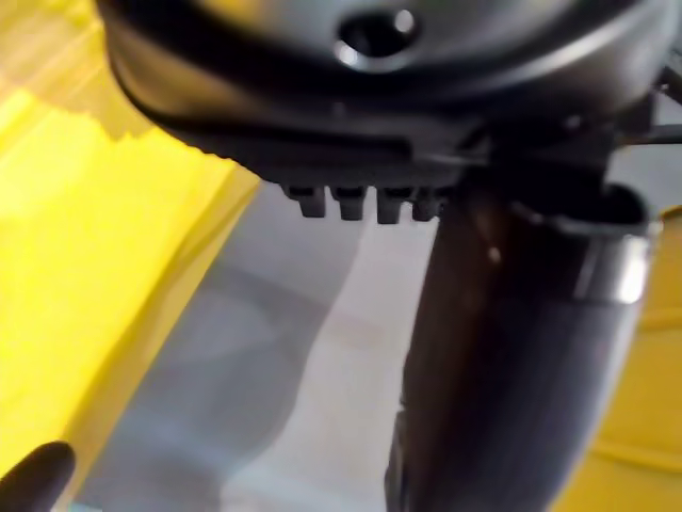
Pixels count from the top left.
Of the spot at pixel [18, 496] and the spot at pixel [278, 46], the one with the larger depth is the spot at pixel [18, 496].
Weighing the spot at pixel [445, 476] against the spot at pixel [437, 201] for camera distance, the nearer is the spot at pixel [445, 476].
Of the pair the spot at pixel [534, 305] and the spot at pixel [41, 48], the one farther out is the spot at pixel [41, 48].
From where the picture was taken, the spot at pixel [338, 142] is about 5.3 centimetres away.
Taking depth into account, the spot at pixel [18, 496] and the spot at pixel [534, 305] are 12.8 centimetres apart.
